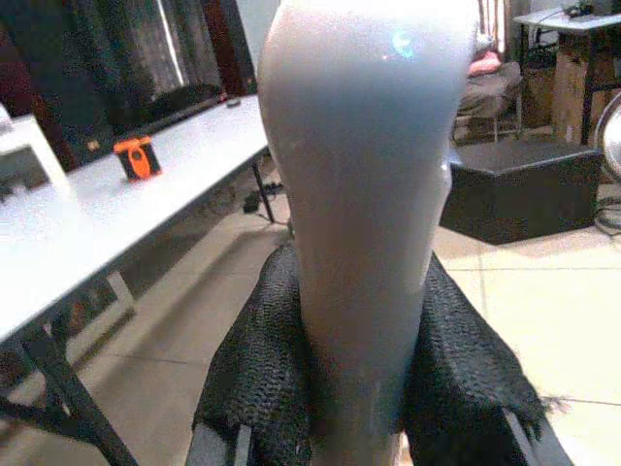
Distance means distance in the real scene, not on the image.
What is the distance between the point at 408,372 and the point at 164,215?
60.6cm

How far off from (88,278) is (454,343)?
529 mm

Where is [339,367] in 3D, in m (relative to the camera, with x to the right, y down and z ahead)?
(0.004, 0.021, 0.062)

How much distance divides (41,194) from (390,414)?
3.689 feet

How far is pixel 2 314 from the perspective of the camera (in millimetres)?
452

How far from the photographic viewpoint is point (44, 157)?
1.269 meters

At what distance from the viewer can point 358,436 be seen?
66mm

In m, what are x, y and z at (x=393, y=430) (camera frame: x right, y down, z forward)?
(0.014, 0.034, 0.068)

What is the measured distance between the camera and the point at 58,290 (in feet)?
1.549

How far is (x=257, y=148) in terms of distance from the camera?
32.92 inches

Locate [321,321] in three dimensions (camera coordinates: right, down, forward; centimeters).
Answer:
(0.1, 1.3, 6.0)

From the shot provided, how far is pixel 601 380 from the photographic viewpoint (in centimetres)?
85.9

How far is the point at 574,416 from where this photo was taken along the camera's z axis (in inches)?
31.94

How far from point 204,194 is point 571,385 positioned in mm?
876

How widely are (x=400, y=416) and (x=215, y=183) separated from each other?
673 mm

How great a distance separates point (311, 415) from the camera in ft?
0.217

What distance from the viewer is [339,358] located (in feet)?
0.203
